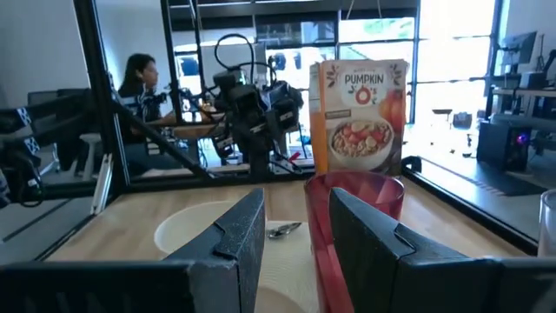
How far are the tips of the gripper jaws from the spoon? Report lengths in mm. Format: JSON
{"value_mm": 400}
